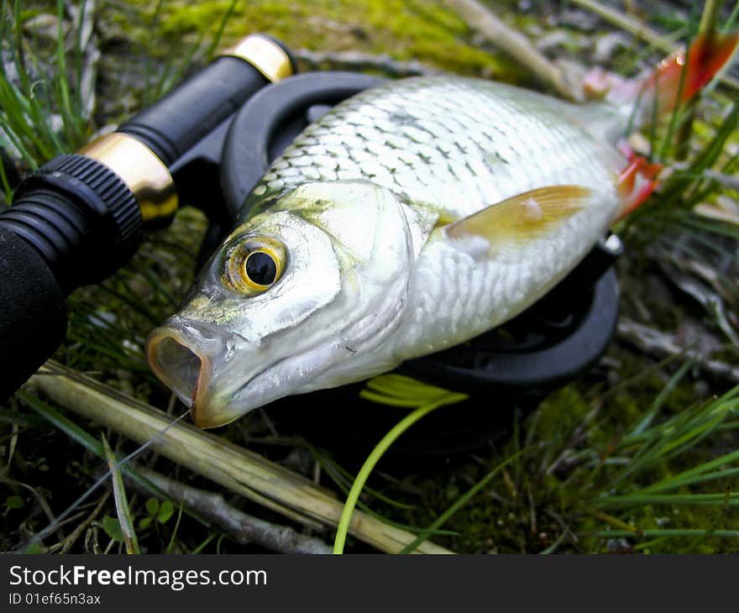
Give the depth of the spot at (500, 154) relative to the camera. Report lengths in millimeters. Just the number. 188
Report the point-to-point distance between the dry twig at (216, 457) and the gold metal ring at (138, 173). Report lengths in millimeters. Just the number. 54
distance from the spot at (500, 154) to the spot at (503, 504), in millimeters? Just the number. 70
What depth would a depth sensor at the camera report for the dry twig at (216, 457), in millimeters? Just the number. 187
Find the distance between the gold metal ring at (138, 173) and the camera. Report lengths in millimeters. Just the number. 187
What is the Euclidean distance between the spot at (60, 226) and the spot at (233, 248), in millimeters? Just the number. 34
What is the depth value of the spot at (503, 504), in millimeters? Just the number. 206
